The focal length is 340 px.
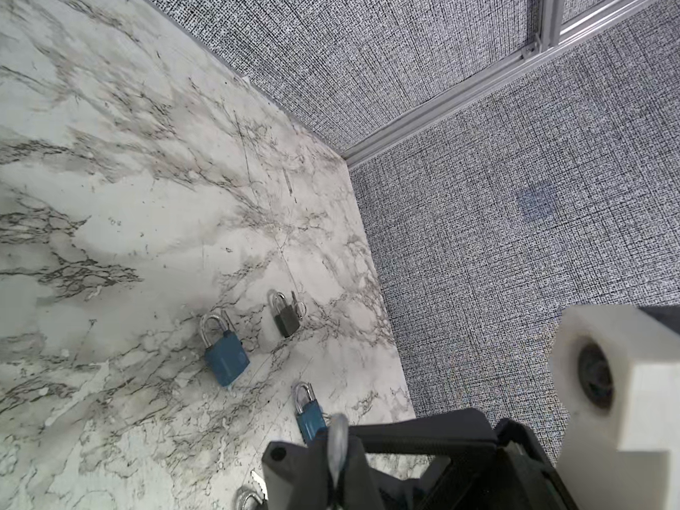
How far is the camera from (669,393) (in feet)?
0.274

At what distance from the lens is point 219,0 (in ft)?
1.526

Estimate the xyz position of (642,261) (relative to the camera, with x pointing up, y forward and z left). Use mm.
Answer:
(-11, 624, -538)

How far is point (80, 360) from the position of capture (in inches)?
8.73

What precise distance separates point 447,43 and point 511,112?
0.203 m

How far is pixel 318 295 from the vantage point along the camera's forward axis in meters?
0.521

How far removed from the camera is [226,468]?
0.944ft

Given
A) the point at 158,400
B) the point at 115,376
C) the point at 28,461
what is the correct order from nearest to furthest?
the point at 28,461 → the point at 115,376 → the point at 158,400

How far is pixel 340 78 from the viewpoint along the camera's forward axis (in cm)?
66.7

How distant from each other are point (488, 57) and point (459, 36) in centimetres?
11.3

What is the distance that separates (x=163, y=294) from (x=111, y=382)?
0.078 metres

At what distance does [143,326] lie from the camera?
26.6cm

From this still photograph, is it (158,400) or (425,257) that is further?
(425,257)

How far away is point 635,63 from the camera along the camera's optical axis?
66.3cm

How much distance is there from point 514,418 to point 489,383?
7.3 centimetres

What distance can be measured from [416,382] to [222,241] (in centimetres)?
57.5

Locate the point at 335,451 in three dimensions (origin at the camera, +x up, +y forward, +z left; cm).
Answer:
(-4.6, 8.4, 0.1)

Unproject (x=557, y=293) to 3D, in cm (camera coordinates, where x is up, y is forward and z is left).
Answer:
(-7.1, 67.5, -42.0)

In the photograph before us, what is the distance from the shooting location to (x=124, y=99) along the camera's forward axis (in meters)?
0.325

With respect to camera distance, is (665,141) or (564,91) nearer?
(665,141)

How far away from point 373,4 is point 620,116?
0.502 metres

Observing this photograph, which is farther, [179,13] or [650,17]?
[650,17]

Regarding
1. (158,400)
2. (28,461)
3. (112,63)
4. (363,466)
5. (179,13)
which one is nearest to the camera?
(363,466)
